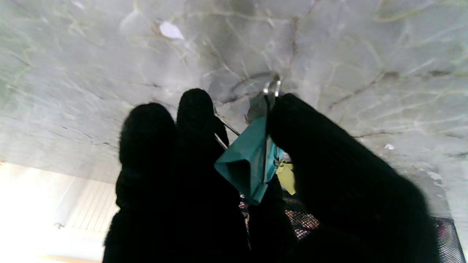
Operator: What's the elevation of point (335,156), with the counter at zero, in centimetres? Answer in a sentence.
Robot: Point (335,156) is 4.2 cm above the counter.
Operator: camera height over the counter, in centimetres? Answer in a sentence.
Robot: The lens's height over the counter is 7.0 cm.
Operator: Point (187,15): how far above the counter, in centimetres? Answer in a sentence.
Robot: Point (187,15) is 0.0 cm above the counter.
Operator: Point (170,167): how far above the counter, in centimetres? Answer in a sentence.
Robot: Point (170,167) is 5.0 cm above the counter.
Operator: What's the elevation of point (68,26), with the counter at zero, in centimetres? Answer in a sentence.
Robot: Relative to the counter, the height of point (68,26) is 0.0 cm.
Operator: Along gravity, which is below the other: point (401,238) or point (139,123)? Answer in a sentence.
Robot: Of point (401,238) and point (139,123), point (139,123) is lower.
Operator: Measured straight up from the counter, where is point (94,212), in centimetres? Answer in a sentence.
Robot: Relative to the counter, the height of point (94,212) is 7.2 cm.
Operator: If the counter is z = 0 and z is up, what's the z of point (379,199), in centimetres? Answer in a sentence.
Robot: Relative to the counter, the height of point (379,199) is 5.6 cm.
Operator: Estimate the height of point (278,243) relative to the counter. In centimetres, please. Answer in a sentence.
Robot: Point (278,243) is 7.1 cm above the counter.
